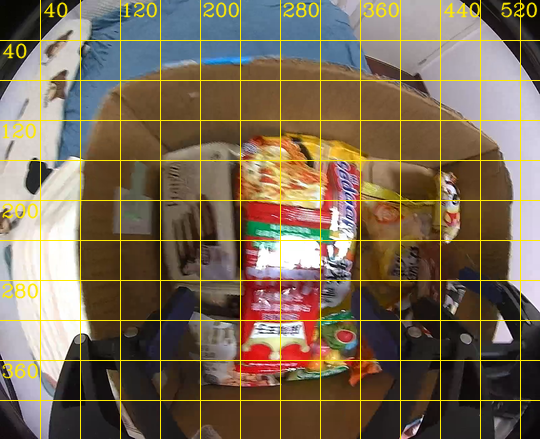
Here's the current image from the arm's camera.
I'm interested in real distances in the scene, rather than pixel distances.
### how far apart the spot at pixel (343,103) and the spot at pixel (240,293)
14.5 centimeters

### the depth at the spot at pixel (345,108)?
11.1 centimeters

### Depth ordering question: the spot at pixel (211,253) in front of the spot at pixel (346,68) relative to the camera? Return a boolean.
false

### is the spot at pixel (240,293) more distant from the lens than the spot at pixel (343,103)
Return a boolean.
true

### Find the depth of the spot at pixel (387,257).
14.9 centimeters

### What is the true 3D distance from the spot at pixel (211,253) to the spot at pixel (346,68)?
14.3 centimeters

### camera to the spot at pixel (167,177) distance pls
14.9 centimeters

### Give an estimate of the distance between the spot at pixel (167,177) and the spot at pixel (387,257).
19.0 centimeters

